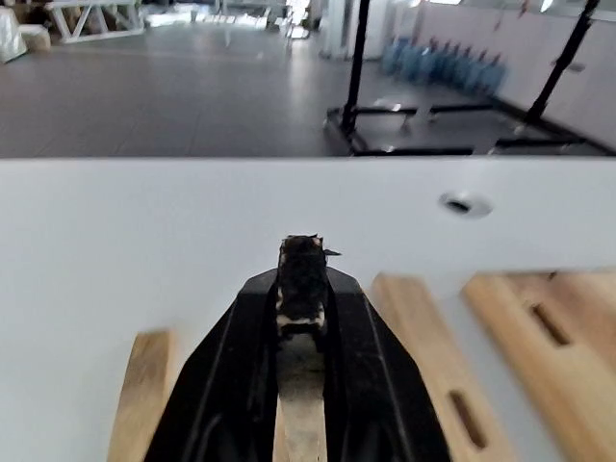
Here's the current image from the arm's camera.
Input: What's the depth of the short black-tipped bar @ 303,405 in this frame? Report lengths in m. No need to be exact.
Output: 0.08 metres.
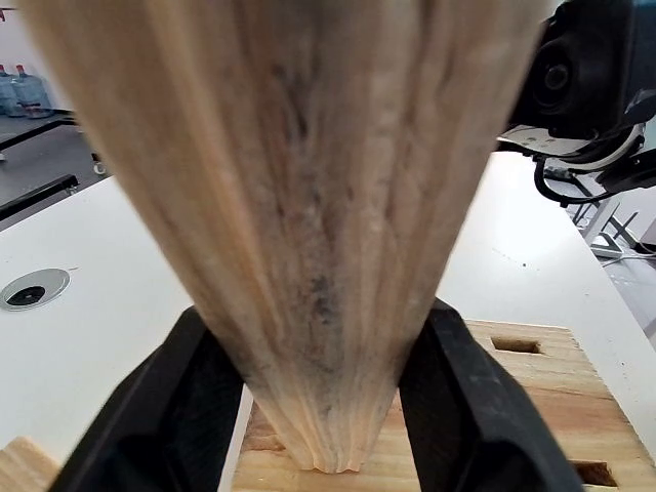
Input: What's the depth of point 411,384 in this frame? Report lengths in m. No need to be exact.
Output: 0.07 metres.
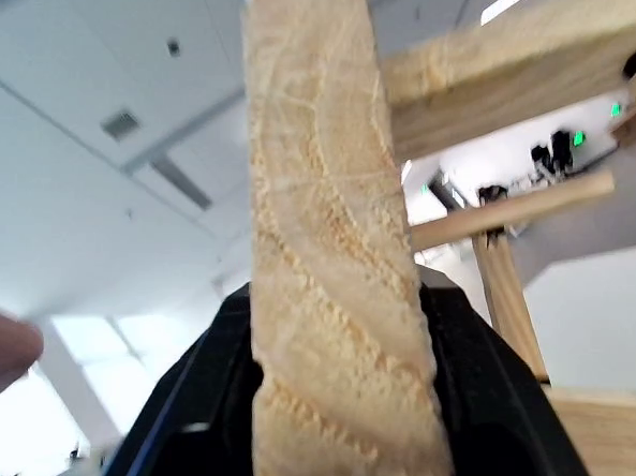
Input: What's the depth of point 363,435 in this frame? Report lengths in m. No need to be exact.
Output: 0.05 metres.
